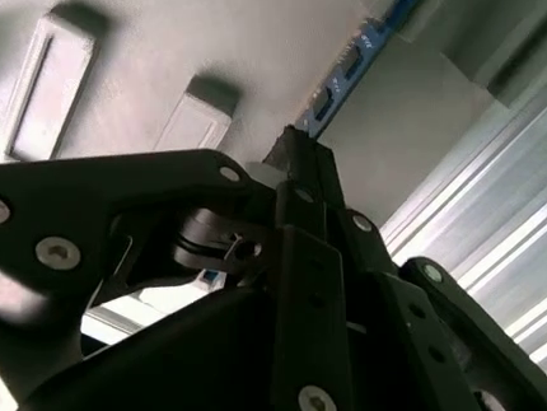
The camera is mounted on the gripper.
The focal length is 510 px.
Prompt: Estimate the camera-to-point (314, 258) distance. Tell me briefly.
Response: 9.8 cm or so.

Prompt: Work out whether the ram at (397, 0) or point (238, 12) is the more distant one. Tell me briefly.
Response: That's point (238, 12).

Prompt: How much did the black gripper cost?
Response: Can't tell from the photo

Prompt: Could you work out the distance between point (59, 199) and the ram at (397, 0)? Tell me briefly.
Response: roughly 9.9 cm

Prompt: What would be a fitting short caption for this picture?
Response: Black gripper above a metallic surface

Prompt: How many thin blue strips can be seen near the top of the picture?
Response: There is one thin blue strip.

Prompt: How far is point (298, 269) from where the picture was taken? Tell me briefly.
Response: I'd say 9.3 cm.

